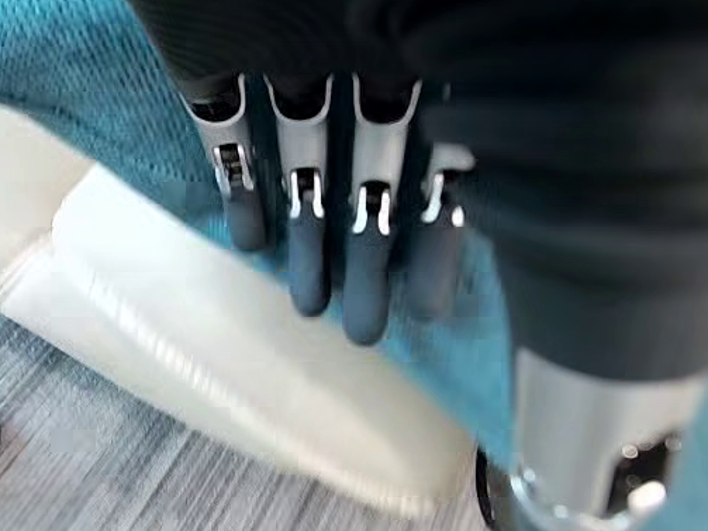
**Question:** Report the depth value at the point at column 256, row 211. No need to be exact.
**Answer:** Somewhere near 0.13 m.

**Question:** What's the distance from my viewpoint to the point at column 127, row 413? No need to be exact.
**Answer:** I'd say 0.60 m.

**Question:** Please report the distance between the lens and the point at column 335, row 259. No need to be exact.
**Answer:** Its depth is about 0.13 m.

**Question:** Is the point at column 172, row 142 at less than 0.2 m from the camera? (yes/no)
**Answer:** yes

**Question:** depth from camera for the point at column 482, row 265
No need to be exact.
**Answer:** About 0.12 m from the camera.

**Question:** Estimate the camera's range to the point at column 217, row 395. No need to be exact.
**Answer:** Somewhere near 0.23 m.

